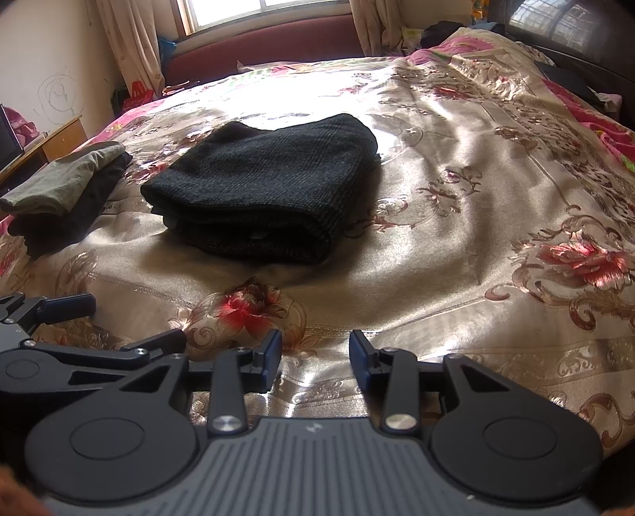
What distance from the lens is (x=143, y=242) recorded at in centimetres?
28.6

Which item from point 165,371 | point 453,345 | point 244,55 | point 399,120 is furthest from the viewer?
point 244,55

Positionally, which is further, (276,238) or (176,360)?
(276,238)

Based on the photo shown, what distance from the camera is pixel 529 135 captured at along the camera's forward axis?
34.9 cm

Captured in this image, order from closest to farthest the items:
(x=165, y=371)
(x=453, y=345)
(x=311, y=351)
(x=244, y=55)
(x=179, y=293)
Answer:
1. (x=165, y=371)
2. (x=453, y=345)
3. (x=311, y=351)
4. (x=179, y=293)
5. (x=244, y=55)

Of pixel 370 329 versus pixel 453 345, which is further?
pixel 370 329

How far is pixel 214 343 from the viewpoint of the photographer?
186mm

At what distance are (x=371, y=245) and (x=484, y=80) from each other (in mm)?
734

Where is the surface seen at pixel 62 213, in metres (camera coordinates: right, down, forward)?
(-0.386, -0.084, 0.326)

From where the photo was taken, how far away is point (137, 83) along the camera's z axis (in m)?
1.867

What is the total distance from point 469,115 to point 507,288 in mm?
465

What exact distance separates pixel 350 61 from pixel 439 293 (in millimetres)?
1222

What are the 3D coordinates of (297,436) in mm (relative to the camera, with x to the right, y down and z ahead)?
(-3, 33, 51)

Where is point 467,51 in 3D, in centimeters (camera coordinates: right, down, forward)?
(49.3, -69.3, 66.1)

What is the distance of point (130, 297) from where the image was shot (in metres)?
0.215

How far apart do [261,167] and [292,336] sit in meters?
0.192

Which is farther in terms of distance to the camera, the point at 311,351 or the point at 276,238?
the point at 276,238

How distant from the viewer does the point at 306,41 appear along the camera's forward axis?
1.791 meters

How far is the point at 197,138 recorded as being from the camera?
561 millimetres

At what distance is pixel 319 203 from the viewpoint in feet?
0.727

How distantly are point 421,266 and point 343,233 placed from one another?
76 millimetres

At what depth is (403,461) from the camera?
4.4 cm

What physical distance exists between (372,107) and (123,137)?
2.380 feet
